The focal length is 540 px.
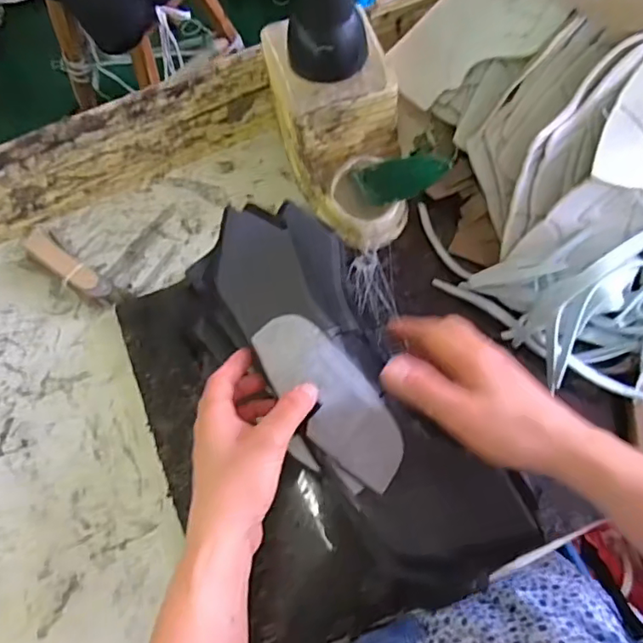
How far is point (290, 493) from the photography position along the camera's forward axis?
49.1 cm

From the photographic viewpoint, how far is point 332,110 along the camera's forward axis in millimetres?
466

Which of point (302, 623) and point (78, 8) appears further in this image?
point (78, 8)

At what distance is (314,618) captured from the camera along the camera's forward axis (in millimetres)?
470

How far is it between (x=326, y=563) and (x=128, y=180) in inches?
17.27

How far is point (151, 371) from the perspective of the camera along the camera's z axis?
52.9 centimetres

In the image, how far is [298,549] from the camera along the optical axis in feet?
1.583

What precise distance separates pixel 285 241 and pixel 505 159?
0.228 metres

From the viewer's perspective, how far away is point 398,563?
0.422 m

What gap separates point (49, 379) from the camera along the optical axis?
0.549 metres

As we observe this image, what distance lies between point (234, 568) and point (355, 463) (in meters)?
0.112

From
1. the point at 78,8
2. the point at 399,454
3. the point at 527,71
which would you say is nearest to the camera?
the point at 399,454

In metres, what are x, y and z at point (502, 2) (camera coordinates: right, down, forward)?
(0.155, -0.274, 0.454)

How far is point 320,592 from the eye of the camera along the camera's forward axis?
475mm

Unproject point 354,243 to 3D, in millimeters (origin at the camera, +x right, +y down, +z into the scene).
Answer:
(33, -77, 530)

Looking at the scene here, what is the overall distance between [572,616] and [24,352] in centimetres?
53.7

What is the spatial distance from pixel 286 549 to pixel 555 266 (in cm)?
35.3

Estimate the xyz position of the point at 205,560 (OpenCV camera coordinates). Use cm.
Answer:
(-6.6, 13.7, 31.8)

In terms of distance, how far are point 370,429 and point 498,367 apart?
0.099m

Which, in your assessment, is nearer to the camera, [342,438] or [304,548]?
[342,438]

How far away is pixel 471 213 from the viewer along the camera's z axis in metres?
0.547

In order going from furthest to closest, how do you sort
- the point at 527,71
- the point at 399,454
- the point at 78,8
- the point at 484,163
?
the point at 78,8 → the point at 484,163 → the point at 527,71 → the point at 399,454

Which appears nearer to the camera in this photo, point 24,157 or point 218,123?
point 24,157
